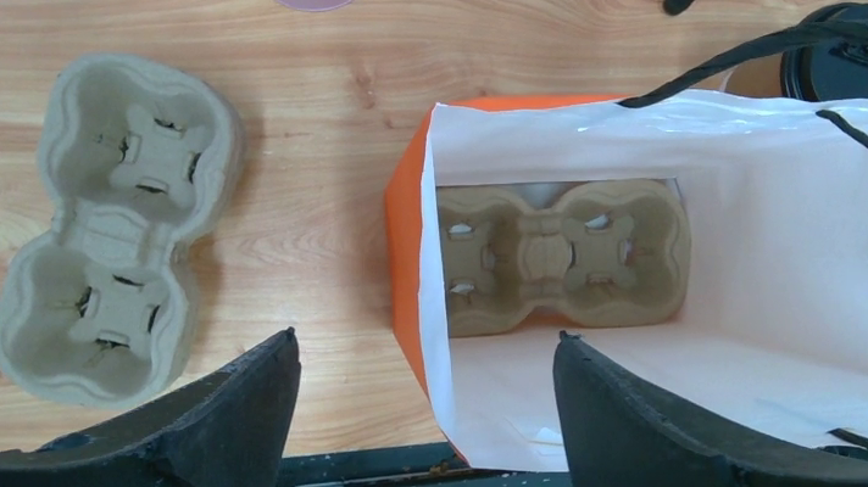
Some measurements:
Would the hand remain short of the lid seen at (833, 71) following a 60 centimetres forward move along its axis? no
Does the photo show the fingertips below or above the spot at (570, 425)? above
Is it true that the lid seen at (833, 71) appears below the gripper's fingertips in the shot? no
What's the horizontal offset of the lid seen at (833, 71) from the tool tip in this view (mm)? 268 millimetres to the right
